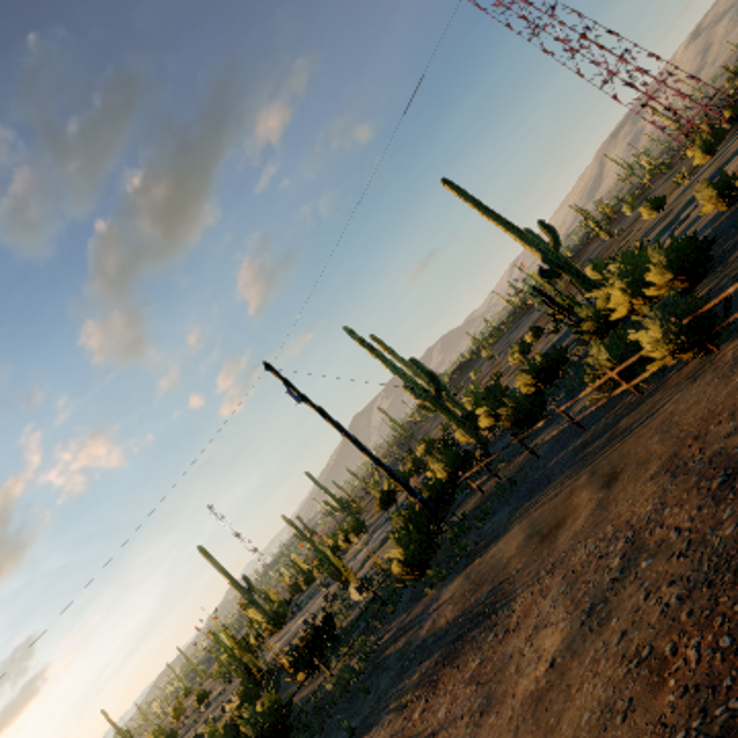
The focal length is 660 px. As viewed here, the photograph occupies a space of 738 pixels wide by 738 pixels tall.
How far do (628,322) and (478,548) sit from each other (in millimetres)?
11917

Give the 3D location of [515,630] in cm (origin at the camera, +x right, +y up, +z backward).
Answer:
(225, -416, -1137)

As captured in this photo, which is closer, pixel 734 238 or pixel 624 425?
pixel 624 425

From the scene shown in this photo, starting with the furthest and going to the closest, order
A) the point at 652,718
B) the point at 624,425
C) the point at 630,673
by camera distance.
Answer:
the point at 624,425
the point at 630,673
the point at 652,718

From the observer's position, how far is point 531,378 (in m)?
29.1

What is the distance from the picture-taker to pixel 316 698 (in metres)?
20.8

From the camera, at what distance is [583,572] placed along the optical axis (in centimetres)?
1065

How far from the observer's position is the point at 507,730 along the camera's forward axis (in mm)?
8537

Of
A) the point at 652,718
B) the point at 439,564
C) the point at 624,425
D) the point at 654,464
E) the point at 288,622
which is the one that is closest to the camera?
the point at 652,718

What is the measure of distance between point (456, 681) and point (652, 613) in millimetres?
5003

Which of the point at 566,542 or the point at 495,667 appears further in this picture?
the point at 566,542

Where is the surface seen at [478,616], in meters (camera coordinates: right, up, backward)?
(2.03, -4.81, -13.79)

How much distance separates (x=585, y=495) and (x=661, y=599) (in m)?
6.32

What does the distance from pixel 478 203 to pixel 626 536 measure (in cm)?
2115

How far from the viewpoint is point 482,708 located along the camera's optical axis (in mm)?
9903

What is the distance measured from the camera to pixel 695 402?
12668 millimetres

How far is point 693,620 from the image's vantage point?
22.9ft

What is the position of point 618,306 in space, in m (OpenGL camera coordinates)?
(8.38, 2.28, -24.03)

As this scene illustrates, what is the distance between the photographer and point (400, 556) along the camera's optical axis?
841 inches

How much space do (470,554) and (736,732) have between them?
13148mm

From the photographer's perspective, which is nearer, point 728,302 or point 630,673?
point 630,673

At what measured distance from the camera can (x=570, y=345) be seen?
39.4 metres

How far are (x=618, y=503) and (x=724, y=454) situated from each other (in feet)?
8.88
